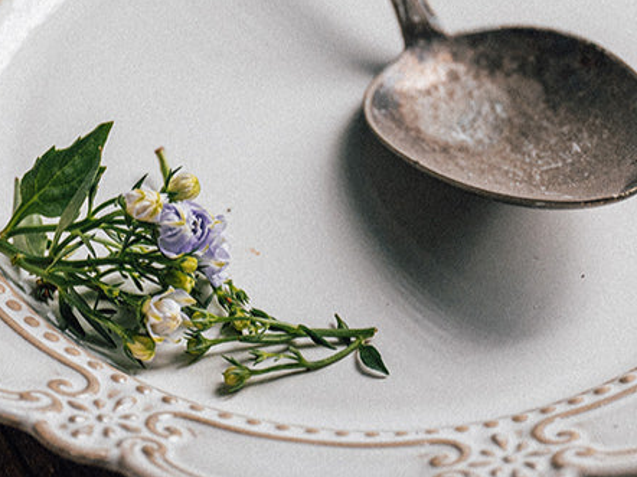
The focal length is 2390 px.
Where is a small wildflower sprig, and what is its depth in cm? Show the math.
Pixel: (153, 271)
Edges: (15, 193), (381, 375)
Apparent span = √((381 − 15)² + (375 − 193)²) = 409 px
Real span ≈ 6.7 cm
Depth = focal length × real span ÷ apparent span = 2390 × 6.7 ÷ 409 = 39.2 cm
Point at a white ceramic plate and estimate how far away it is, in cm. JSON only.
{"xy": [277, 65], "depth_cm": 43.9}
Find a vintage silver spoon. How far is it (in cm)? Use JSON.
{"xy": [437, 74], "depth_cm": 43.2}
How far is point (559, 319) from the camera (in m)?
0.398
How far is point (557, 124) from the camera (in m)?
0.423
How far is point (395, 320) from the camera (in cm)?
39.9
